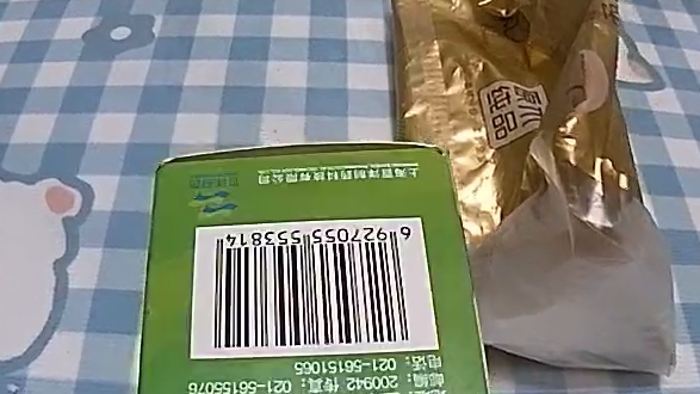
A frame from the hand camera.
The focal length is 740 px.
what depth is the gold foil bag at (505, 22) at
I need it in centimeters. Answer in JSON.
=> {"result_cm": 24.8}
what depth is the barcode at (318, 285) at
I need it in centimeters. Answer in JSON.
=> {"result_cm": 10.0}
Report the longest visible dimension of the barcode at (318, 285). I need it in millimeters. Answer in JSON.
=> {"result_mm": 32}
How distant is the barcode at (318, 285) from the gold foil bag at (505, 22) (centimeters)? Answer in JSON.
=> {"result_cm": 18.4}
